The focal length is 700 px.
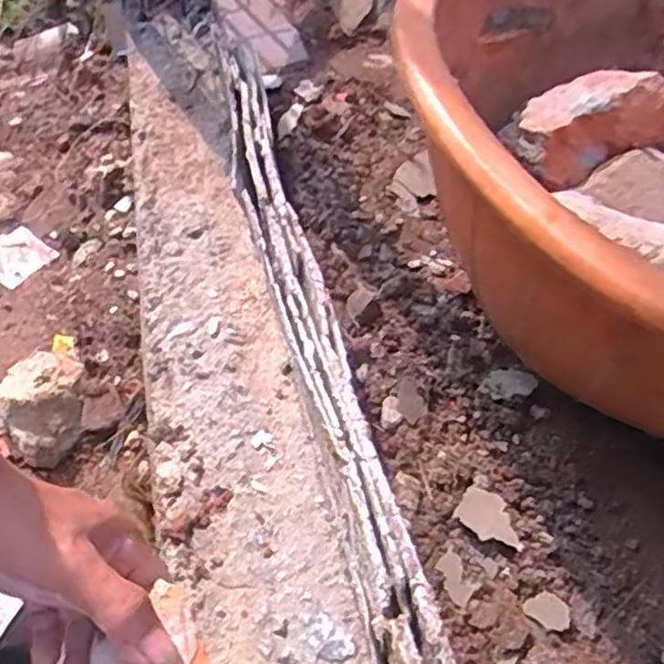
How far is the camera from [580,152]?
447mm

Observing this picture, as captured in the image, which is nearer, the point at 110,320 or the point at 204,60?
the point at 110,320

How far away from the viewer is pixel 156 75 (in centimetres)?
84.6

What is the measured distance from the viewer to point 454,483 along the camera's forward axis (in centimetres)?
37.8

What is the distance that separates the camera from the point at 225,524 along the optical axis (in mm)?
470

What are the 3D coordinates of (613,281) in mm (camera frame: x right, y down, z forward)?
(100, -18, 255)

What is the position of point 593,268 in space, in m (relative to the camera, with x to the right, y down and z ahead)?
(0.094, -0.023, 0.259)

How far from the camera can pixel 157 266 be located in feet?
2.077

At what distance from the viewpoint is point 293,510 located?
47.7 cm

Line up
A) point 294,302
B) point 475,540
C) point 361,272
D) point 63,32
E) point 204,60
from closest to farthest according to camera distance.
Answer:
point 475,540 → point 294,302 → point 361,272 → point 204,60 → point 63,32

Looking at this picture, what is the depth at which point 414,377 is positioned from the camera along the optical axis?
16.44 inches

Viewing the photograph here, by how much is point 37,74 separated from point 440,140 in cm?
102.7

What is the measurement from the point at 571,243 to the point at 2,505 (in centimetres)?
24.9

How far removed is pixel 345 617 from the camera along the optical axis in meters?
0.425

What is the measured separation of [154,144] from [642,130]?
19.67 inches

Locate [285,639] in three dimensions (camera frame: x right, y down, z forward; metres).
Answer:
(-0.029, 0.188, 0.418)

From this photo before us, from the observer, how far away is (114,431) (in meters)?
0.670

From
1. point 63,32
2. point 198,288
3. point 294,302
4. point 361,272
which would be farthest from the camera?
point 63,32

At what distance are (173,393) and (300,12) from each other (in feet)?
1.549

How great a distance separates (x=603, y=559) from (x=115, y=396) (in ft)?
1.580

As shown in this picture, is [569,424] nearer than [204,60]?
Yes

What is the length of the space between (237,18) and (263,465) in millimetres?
512

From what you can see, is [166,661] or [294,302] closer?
[166,661]
